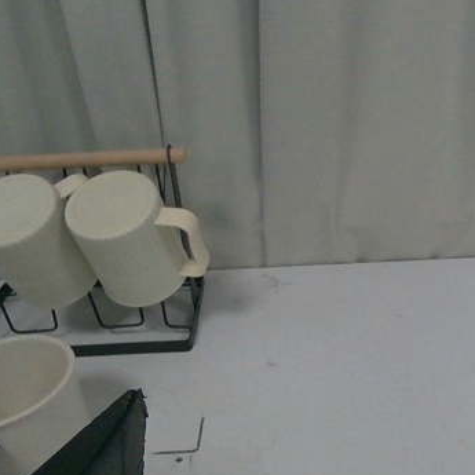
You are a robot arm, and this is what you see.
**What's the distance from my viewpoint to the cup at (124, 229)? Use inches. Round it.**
17

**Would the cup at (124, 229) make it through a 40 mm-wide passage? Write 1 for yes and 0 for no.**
0

